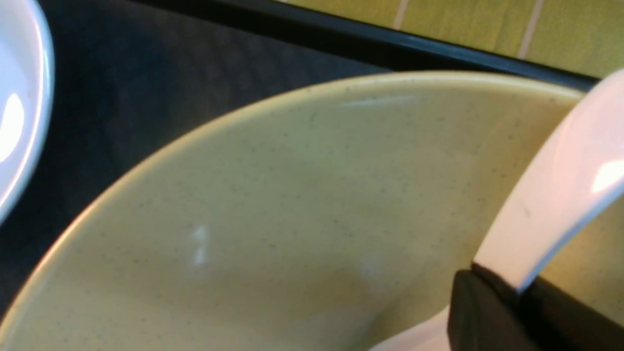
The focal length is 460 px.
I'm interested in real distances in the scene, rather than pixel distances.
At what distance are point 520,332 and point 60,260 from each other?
101 millimetres

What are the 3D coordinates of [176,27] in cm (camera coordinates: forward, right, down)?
(19.2, -5.5, -6.0)

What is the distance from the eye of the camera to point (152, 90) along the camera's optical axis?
7.59 inches

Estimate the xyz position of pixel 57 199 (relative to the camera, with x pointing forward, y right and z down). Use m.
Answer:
(0.201, -0.108, 0.010)

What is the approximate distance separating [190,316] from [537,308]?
0.301ft

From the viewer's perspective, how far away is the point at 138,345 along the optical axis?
130 mm

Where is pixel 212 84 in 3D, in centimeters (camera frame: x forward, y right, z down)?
(18.7, -4.0, -3.6)

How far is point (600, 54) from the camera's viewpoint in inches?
6.25

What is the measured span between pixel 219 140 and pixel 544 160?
7.2 centimetres

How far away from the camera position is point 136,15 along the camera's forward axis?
0.641 feet

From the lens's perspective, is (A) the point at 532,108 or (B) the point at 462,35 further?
(B) the point at 462,35

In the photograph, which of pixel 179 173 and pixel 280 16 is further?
pixel 280 16

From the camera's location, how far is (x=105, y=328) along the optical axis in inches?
4.88

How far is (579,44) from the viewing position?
160 millimetres

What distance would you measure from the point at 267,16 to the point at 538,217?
132mm

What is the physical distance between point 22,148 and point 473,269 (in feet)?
0.631

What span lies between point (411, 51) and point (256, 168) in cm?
8.8

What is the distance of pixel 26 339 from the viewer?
0.114 meters

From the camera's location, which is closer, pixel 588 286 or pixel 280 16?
pixel 588 286

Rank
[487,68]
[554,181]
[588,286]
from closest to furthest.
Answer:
1. [554,181]
2. [588,286]
3. [487,68]

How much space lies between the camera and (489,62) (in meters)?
0.166

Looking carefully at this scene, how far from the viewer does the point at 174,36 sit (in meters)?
0.191

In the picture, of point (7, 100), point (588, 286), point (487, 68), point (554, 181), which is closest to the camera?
point (554, 181)
